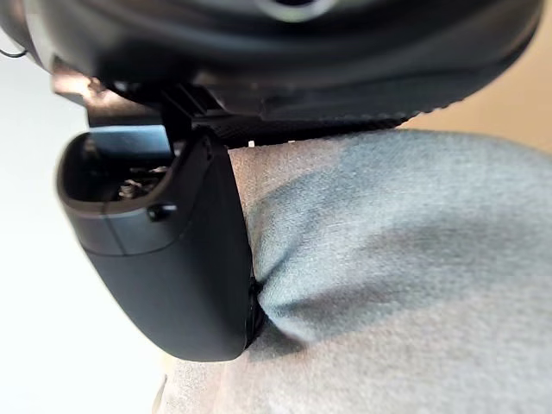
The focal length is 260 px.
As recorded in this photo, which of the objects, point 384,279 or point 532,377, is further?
point 384,279

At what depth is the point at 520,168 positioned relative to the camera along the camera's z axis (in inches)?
2.64

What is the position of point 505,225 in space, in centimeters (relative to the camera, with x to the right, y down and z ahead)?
(5.5, 0.4, 6.3)

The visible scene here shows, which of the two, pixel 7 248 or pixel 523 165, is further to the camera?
pixel 7 248

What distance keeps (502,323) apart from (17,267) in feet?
2.646

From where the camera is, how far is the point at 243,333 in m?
0.079

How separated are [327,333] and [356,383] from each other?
14 millimetres

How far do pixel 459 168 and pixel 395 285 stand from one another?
0.036 meters

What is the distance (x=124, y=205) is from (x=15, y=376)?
2.892 feet

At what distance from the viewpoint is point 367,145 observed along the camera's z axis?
0.076 m

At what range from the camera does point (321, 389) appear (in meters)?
0.072

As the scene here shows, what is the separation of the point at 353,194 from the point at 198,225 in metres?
0.045

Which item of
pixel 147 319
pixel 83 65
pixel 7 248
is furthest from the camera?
pixel 7 248

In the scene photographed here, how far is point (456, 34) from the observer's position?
0.139 feet

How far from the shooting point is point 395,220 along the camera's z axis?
7.3 cm

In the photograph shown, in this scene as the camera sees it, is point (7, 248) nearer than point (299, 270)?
No

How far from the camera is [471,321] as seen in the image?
0.057 m

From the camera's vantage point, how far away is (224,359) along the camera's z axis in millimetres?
82

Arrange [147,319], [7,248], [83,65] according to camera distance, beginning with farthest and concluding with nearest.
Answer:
[7,248] > [147,319] > [83,65]

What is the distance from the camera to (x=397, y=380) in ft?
0.205

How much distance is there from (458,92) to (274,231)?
0.056 metres

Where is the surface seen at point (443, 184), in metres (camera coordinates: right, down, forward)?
(0.044, -0.007, 0.071)

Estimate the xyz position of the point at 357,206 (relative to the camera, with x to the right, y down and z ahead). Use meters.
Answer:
(0.022, -0.001, 0.076)
